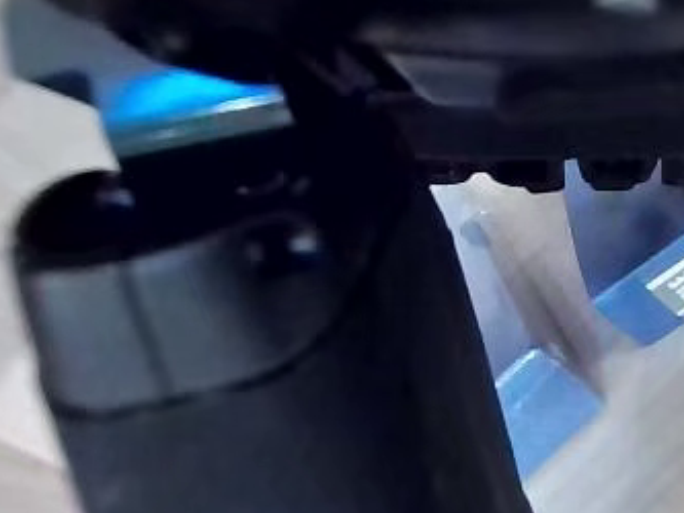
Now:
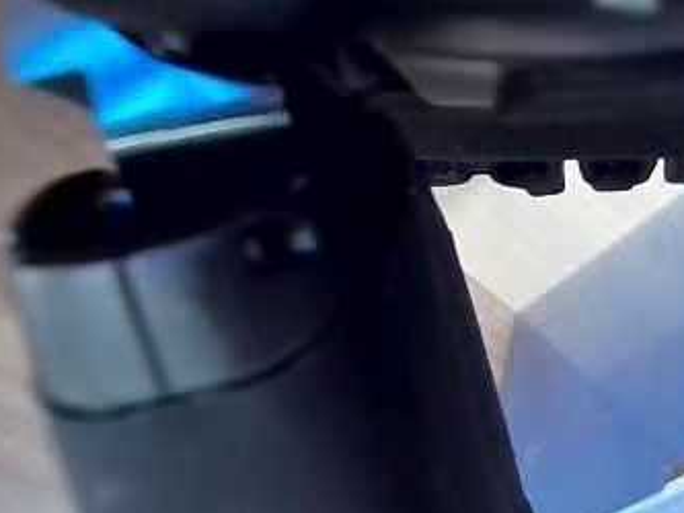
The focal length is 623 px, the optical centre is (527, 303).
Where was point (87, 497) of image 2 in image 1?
on the gripper
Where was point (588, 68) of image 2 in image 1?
on the gripper
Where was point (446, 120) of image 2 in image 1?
on the gripper
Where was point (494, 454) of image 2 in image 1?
on the gripper
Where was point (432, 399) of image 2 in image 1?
on the gripper
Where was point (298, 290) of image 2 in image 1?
on the gripper
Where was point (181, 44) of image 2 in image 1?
on the gripper
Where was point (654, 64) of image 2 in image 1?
on the gripper
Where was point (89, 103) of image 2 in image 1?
on the gripper
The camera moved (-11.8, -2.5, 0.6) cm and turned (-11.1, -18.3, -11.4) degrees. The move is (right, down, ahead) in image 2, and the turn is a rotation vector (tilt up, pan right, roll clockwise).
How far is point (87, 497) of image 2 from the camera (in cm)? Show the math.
Match in image 1: it moves with the camera, so can't triangulate
Depth by eye ~ 4.7 cm
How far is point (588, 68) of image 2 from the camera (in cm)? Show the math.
Match in image 1: it moves with the camera, so can't triangulate
Depth by eye ~ 5.2 cm
